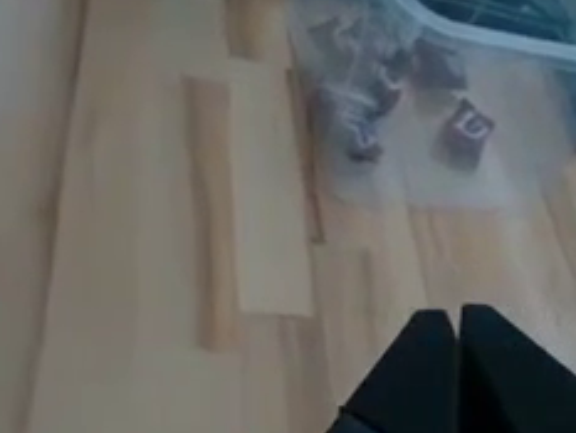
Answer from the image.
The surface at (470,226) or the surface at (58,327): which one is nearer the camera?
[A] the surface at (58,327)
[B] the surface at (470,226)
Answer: [A] the surface at (58,327)
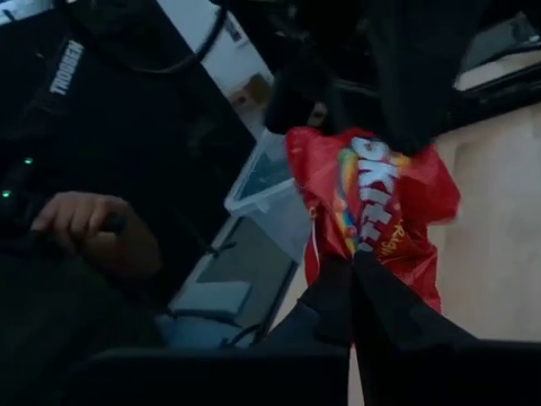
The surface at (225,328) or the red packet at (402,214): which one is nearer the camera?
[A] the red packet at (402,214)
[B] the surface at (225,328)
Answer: [A] the red packet at (402,214)
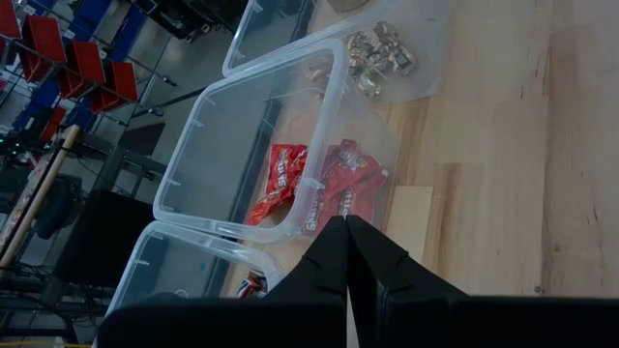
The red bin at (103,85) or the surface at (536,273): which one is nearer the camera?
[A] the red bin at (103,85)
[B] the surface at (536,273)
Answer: [B] the surface at (536,273)
